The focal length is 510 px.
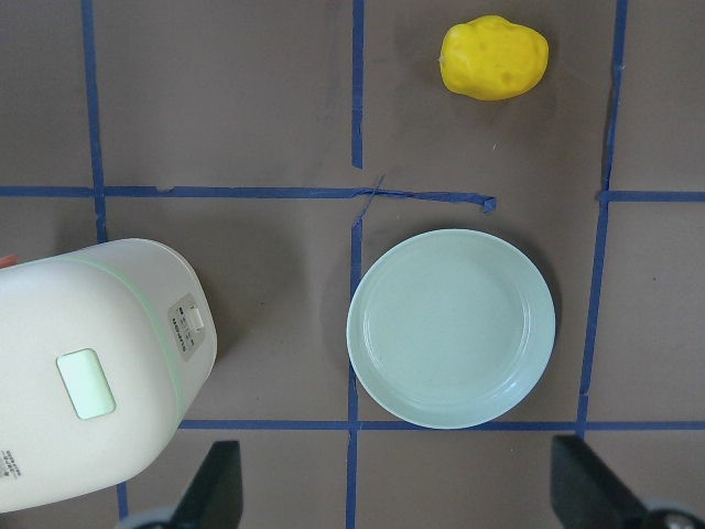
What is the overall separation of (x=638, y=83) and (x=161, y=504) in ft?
2.094

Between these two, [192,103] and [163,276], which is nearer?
[163,276]

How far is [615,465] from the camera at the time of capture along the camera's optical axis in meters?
0.542

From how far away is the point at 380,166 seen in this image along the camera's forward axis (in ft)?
1.577

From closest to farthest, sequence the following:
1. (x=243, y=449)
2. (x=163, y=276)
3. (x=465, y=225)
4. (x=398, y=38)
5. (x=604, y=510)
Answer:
(x=604, y=510) < (x=163, y=276) < (x=398, y=38) < (x=465, y=225) < (x=243, y=449)

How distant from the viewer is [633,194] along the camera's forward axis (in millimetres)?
488

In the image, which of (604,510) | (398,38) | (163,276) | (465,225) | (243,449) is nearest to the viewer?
(604,510)

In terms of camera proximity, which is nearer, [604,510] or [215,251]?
[604,510]

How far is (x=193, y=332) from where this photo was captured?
1.373ft

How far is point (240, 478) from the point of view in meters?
0.146

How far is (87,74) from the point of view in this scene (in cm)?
46.3

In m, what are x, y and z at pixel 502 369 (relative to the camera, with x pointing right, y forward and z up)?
(0.143, 0.508, -0.108)

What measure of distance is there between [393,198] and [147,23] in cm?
27.3

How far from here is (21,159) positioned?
0.477 metres

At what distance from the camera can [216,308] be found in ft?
1.656

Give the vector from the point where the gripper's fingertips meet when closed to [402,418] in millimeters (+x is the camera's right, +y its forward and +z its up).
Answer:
(32, 342, -95)

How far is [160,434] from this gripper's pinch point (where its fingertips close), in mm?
243

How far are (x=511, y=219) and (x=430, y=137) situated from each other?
0.112 meters

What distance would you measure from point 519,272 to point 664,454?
0.267 m

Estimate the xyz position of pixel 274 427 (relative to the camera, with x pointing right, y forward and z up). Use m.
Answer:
(-0.088, 0.529, -0.172)

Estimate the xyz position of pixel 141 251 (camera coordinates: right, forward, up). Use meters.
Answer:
(-0.180, 0.420, 0.008)

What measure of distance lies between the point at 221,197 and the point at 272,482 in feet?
0.994

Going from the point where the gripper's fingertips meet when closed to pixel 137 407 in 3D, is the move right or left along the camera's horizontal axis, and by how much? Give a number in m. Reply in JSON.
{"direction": "left", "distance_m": 0.155}

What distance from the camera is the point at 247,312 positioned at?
0.506m

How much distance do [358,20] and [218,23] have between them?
0.125 metres

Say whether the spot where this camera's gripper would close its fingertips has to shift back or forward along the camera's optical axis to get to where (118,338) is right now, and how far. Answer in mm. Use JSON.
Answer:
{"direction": "forward", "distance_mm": 165}

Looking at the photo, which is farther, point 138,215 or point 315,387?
point 315,387
